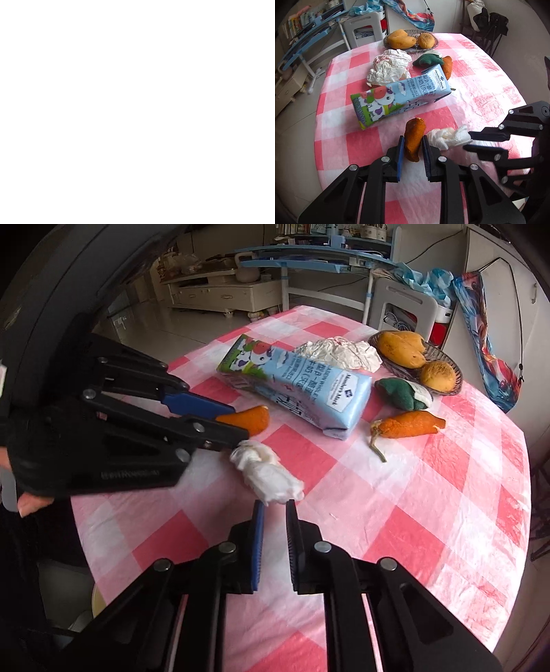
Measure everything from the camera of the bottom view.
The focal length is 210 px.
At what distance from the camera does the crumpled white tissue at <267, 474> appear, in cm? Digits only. 12
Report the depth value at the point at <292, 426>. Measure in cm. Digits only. 18
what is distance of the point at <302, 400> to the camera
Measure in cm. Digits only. 15
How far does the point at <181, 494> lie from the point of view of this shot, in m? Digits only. 0.14
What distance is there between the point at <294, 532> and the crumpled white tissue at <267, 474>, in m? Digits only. 0.04
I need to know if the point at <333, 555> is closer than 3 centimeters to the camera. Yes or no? no
